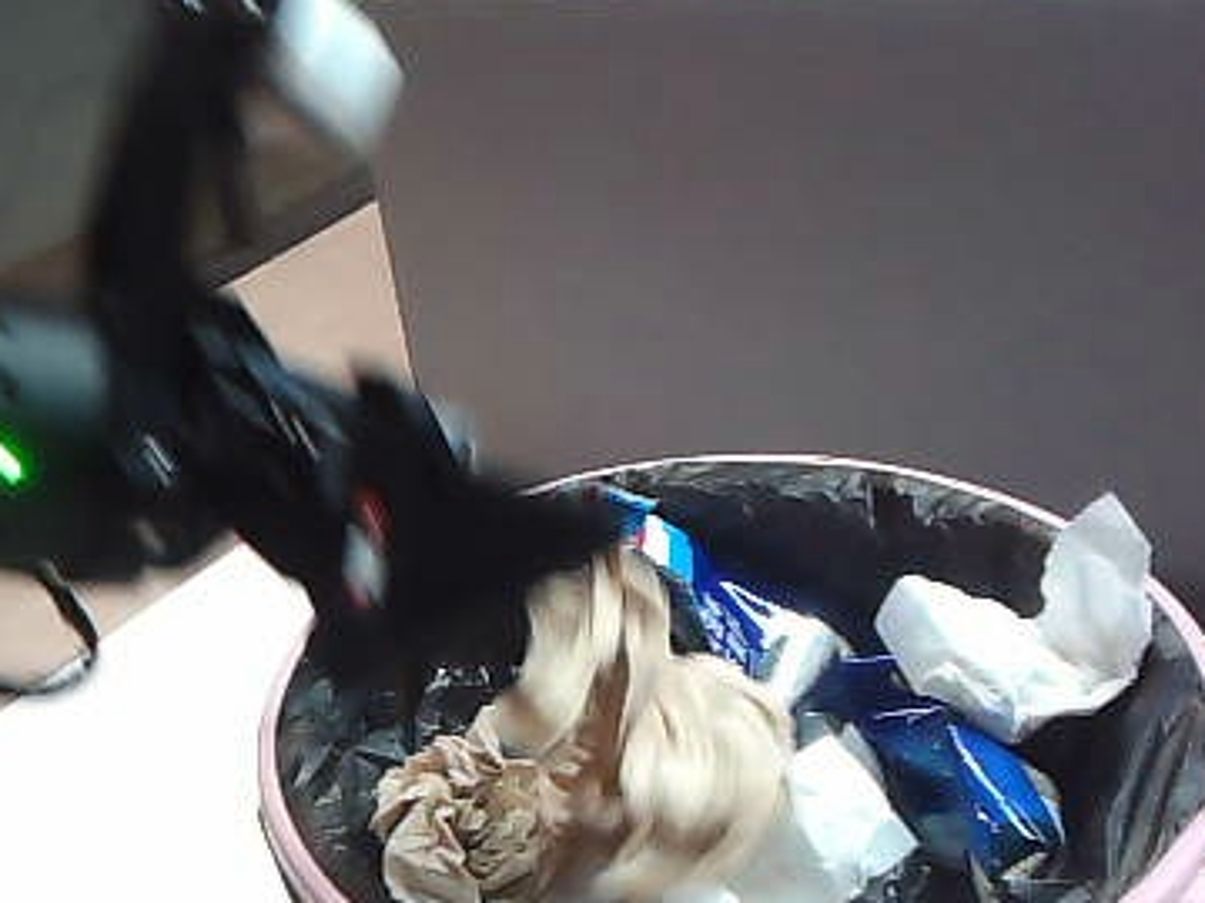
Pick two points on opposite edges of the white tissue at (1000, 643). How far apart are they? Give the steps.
Actual size ≈ 6.3 cm
Endpoints: (908, 681), (1144, 585)
Size in the image = √((1144 - 908)² + (681 - 585)²) = 255 px
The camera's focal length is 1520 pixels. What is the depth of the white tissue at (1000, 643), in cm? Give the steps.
Distance = focal length · actual size / size in the image = 1520 · 6.3 / 255 = 37.6 cm
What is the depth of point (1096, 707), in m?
0.393
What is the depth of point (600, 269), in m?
0.854
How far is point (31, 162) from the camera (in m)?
3.303
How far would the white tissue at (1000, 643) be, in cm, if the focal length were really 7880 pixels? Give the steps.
Distance = focal length · actual size / size in the image = 7880 · 6.3 / 255 = 194.7 cm
